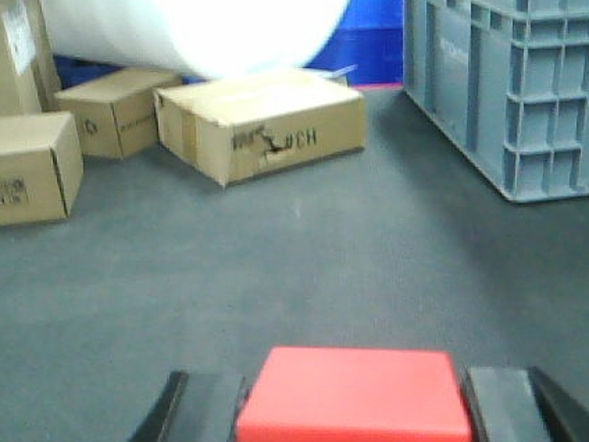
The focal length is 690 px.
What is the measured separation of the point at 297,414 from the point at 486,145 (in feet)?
2.777

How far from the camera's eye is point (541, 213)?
80.7 cm

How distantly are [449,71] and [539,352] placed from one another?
1.848 ft

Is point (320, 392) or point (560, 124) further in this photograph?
point (560, 124)

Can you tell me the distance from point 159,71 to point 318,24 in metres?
0.333

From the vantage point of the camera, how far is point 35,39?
3.819ft

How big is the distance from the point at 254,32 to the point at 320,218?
1.597 ft

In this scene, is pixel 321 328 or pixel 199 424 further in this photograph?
pixel 321 328

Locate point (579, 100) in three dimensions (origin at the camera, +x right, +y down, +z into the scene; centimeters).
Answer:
(32.9, -13.9, 77.7)

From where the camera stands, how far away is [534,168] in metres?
0.808

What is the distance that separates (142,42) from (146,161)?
0.695ft

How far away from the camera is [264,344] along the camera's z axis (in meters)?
0.624

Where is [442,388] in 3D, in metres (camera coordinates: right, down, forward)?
(0.023, 0.026, 0.106)

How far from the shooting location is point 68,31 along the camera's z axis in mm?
1216

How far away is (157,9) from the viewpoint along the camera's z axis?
109.0cm

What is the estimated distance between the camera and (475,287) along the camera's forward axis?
0.678m

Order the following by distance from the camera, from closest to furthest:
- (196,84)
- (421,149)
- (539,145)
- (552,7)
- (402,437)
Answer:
(402,437), (552,7), (539,145), (421,149), (196,84)

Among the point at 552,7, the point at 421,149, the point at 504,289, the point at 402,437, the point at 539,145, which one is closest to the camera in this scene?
the point at 402,437

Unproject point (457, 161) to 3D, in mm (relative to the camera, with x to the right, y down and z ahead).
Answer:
(231, -84, 962)

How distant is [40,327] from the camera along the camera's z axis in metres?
0.683

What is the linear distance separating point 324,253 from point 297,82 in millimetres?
406

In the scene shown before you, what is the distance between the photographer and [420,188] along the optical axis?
90.0 centimetres
